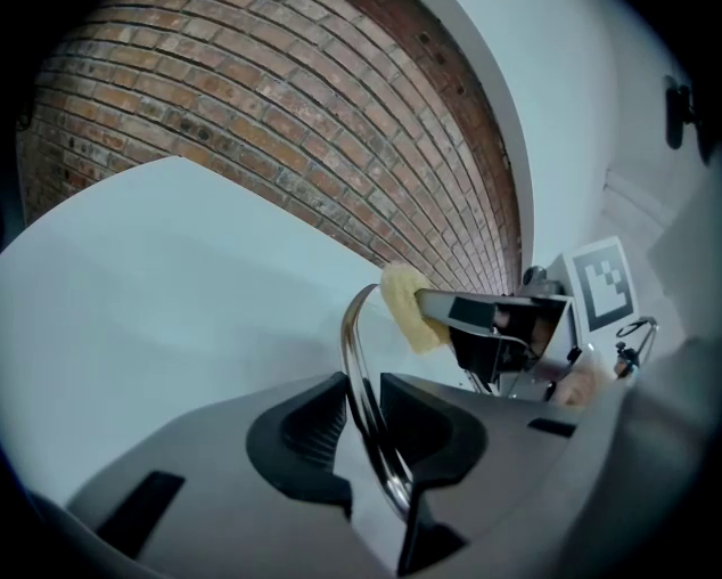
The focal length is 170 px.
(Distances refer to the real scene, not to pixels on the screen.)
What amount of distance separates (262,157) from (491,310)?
22.20 inches

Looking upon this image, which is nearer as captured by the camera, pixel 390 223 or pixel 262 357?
pixel 262 357

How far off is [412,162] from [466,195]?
30.4cm

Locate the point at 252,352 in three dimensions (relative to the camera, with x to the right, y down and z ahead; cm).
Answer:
(-9.1, 5.3, 12.6)

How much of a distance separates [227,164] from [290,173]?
179 mm

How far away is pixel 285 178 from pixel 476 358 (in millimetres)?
562

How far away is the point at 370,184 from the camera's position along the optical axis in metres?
0.489

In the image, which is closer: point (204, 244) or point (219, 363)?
point (219, 363)

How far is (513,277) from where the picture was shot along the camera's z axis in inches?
50.30

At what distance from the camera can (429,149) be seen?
1.473 feet

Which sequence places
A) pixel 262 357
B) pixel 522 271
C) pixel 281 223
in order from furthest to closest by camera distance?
pixel 522 271, pixel 281 223, pixel 262 357

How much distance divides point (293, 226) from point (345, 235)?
261 millimetres

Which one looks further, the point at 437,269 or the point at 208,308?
the point at 437,269

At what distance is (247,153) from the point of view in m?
0.331

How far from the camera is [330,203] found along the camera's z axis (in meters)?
0.498

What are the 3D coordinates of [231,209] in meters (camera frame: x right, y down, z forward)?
(-0.214, -0.133, 0.231)

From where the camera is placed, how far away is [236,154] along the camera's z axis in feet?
1.057

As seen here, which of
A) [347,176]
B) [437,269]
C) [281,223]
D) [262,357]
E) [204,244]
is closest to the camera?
[262,357]

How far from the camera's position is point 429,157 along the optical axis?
18.44 inches

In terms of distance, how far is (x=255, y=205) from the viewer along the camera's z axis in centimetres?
29.4

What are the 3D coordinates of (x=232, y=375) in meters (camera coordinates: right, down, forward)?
(-0.095, 0.064, 0.102)

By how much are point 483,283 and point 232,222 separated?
1.468m

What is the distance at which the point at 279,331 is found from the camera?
162mm
